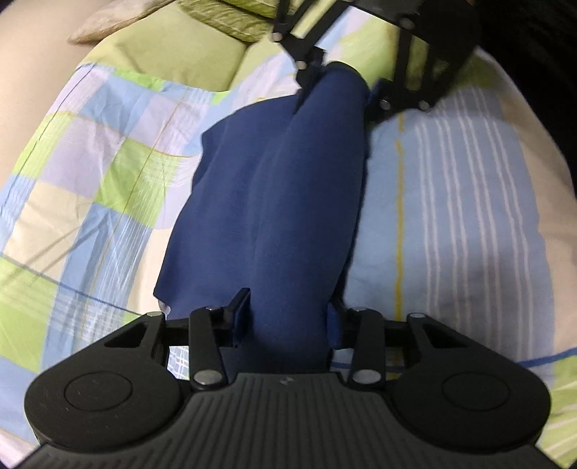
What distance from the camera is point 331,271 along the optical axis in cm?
12.7

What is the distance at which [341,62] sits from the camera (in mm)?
170

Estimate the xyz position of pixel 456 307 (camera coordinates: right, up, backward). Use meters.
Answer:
(0.064, -0.028, -0.088)

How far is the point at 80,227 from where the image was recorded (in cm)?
39.2

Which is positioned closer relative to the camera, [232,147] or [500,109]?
[500,109]

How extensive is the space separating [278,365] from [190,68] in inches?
31.94

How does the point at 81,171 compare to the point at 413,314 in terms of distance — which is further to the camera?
the point at 81,171

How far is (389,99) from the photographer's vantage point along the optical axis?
0.15 metres

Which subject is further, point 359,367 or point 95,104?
point 95,104

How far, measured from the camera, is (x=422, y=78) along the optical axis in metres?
0.13

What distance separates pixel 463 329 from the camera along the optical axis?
82 millimetres

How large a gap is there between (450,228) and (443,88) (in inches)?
3.72

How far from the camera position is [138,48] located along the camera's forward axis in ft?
1.78

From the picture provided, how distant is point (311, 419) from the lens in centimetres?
4.8

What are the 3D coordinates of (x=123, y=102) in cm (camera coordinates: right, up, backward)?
(-38.0, 29.9, -49.2)

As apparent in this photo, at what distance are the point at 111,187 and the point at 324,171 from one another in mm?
486

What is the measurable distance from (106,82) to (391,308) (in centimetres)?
71.5

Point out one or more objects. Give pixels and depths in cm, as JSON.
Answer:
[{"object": "bunched blue garment", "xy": [273, 202], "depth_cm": 13.9}, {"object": "bedsheet", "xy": [108, 162], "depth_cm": 45.2}, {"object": "green pillow", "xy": [188, 53], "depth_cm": 65.8}]
